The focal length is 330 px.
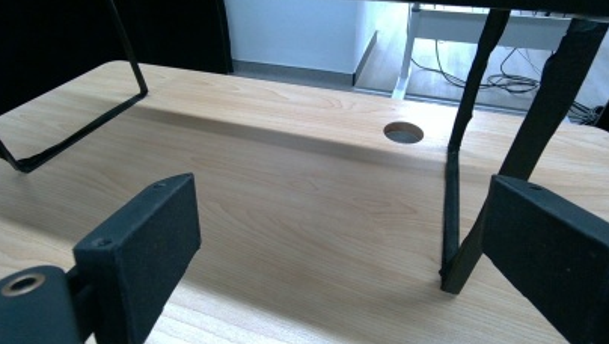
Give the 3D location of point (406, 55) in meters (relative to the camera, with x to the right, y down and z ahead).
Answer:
(0.565, -0.648, 1.806)

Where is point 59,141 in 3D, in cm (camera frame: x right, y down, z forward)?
(-28.3, -3.6, 38.3)

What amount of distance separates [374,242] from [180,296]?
0.474ft

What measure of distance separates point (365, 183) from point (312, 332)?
0.145 m

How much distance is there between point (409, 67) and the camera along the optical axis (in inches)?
78.84

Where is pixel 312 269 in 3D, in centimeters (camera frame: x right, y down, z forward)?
(0.6, 7.0, 23.6)

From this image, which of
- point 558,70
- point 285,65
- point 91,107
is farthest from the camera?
point 285,65

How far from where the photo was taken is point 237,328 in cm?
20.6

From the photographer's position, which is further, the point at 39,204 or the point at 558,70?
the point at 39,204

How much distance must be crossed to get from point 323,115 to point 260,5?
61.46 inches

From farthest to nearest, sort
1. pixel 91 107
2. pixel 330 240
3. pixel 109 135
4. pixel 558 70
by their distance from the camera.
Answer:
pixel 91 107
pixel 109 135
pixel 330 240
pixel 558 70

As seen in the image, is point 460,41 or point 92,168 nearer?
point 92,168

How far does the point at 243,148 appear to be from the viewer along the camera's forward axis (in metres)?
0.357

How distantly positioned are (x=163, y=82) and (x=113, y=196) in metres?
0.255

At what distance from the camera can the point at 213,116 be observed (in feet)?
1.357

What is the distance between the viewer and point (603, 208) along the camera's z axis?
10.73 inches

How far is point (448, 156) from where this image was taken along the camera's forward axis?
1.085ft

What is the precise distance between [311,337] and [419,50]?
246.7 centimetres

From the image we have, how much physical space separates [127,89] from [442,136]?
1.440ft

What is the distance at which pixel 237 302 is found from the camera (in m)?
0.219

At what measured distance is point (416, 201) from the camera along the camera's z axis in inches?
11.15

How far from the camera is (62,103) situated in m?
0.458

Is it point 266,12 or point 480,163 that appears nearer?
point 480,163
